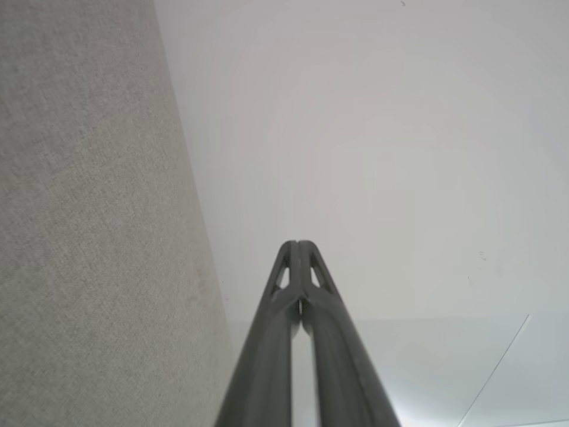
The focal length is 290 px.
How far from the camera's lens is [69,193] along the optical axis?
18.0cm

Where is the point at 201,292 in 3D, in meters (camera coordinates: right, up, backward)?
(-0.097, -0.093, -0.352)

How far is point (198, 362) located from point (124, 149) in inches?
9.69

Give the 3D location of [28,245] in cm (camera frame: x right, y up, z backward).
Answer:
(-13.4, -1.7, -15.5)

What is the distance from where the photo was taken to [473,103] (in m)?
0.406

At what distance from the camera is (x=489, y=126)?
41.5 centimetres

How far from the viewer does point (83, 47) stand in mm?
190

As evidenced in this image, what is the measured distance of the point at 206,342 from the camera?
14.33 inches

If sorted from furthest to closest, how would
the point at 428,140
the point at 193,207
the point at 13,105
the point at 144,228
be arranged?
1. the point at 428,140
2. the point at 193,207
3. the point at 144,228
4. the point at 13,105

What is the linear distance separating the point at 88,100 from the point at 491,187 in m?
0.549

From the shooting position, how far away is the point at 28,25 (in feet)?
0.502

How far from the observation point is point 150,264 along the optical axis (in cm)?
25.2

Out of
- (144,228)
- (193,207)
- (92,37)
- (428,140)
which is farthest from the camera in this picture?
(428,140)

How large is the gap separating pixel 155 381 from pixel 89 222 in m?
0.149

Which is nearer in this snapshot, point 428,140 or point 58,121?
point 58,121

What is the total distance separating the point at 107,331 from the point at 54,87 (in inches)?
6.27

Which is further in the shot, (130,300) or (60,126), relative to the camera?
(130,300)

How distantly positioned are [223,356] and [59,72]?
38.3 cm

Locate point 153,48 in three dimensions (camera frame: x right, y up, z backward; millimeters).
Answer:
(-125, 158, -276)

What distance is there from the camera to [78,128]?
18.6 cm

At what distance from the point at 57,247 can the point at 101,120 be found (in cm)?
9.1

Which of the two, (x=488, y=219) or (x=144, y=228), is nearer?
(x=144, y=228)

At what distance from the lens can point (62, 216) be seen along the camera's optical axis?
175 mm
